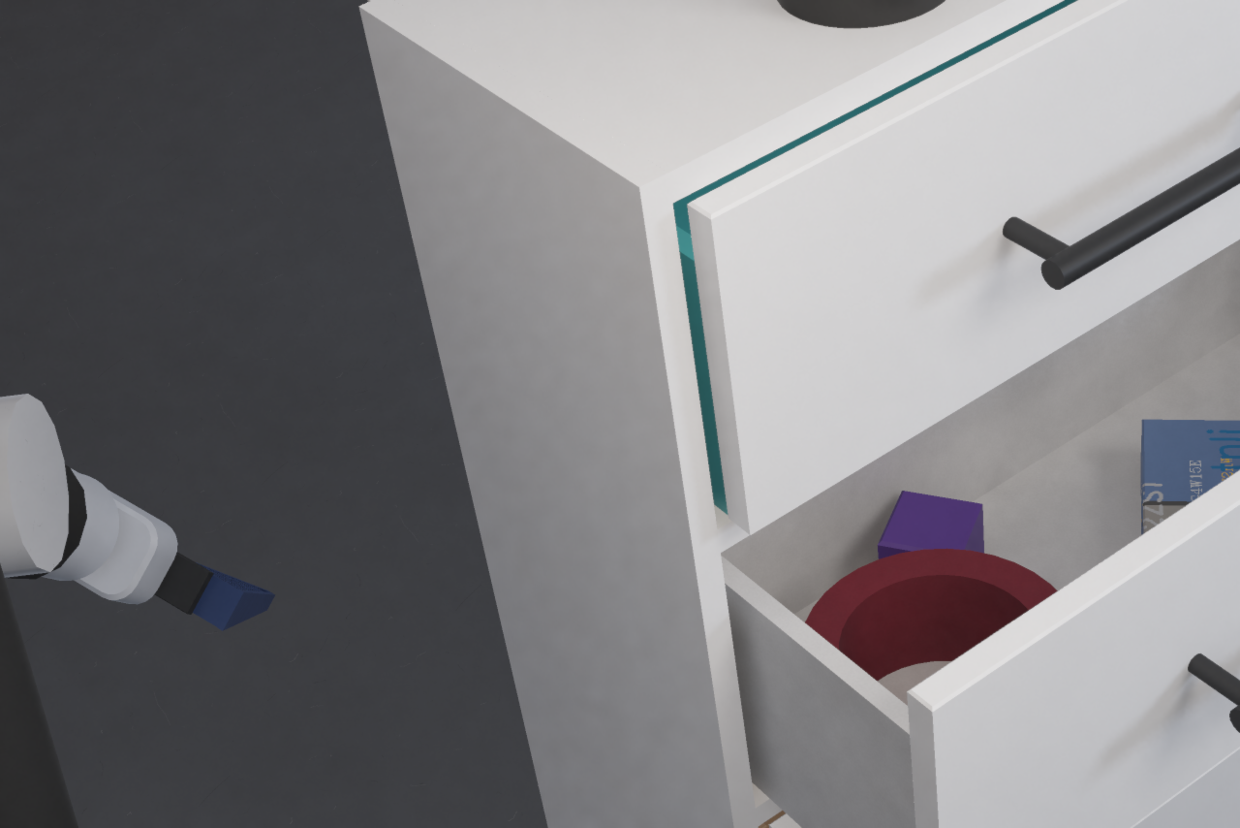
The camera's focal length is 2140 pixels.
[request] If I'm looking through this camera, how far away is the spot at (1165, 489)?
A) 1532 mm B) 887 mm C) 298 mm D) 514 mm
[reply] B)
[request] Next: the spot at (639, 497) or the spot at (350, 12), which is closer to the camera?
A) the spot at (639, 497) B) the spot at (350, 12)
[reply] A)
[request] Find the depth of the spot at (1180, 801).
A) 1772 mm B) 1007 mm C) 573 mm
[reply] B)
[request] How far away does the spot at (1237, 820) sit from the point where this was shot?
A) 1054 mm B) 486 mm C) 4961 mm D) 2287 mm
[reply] A)
